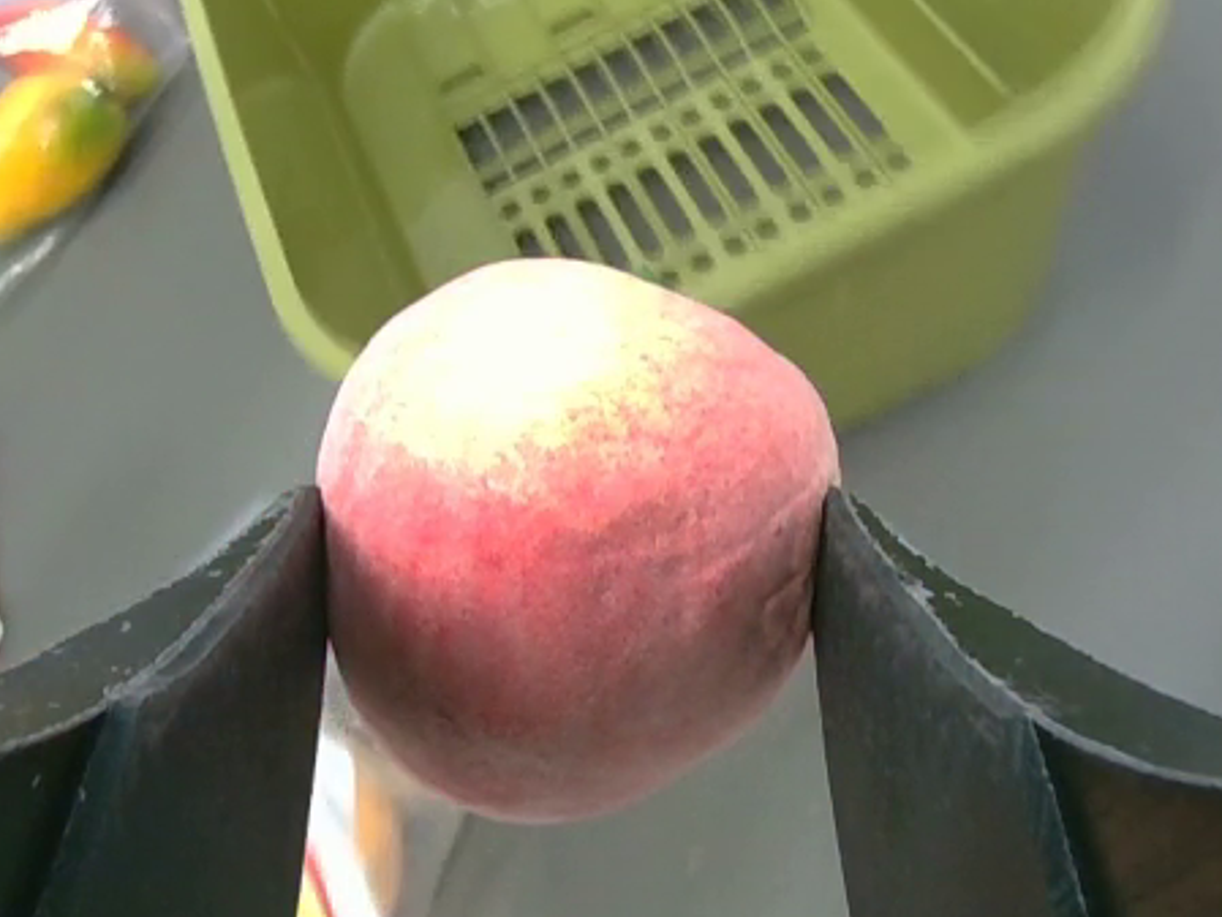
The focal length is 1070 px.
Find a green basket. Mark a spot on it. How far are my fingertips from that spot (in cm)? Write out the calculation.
Where the fingertips would meet: pixel (582, 513), depth ≈ 14.9 cm
Green basket: pixel (978, 238), depth ≈ 30.3 cm
Forward = object depth - fingertip depth = 30.3 - 14.9 = 15.4 cm
Right of the fingertips ≈ 10.9 cm
Down from the fingertips ≈ -5.7 cm
Total distance = sqrt(forward^2 + right^2 + down^2) = sqrt(15.4^2 + 10.9^2 + (-5.7)^2) = 19.7 cm
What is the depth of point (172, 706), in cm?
8.0
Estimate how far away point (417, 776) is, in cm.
13.6
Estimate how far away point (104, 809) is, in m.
0.069
